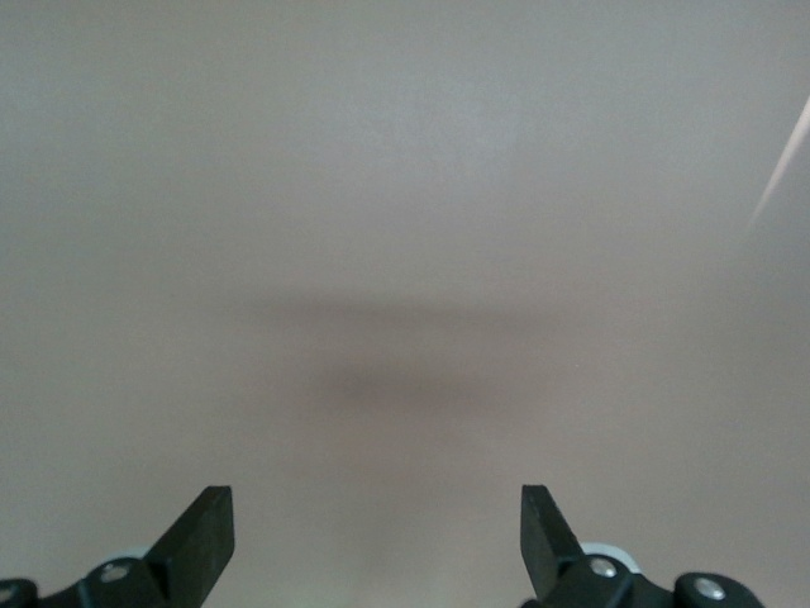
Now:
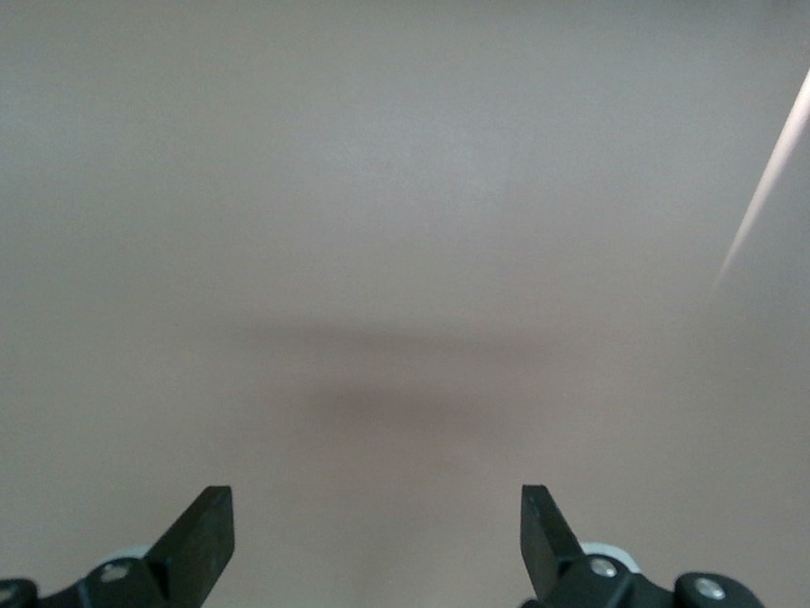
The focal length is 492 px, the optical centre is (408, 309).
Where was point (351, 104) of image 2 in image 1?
[348, 56]
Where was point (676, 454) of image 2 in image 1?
[692, 425]
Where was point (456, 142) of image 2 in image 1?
[461, 96]
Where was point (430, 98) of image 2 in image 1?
[434, 47]
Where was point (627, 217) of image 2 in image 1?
[645, 175]
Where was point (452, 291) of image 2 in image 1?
[458, 257]
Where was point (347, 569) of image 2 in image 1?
[353, 541]
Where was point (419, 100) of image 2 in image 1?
[422, 50]
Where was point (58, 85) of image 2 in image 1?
[34, 39]
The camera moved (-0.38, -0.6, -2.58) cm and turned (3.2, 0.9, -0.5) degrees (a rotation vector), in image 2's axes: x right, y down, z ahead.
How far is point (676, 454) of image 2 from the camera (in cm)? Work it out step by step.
Same point in image 1: (692, 425)
Lens distortion: small
With the camera's turn undone = (692, 425) rotated by (-3.2, -0.9, 0.5) degrees = (685, 456)
Shift in x = 685 - 676 = 9 px, too small to triangulate
Depth by eye ~ 58.7 cm
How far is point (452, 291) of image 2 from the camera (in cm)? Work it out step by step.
Same point in image 1: (458, 257)
Lens distortion: small
With the camera's turn undone = (458, 257) rotated by (-3.2, -0.9, 0.5) degrees = (450, 285)
Shift in y = 285 - 291 = -6 px, too small to triangulate
Depth by eye ~ 56.3 cm
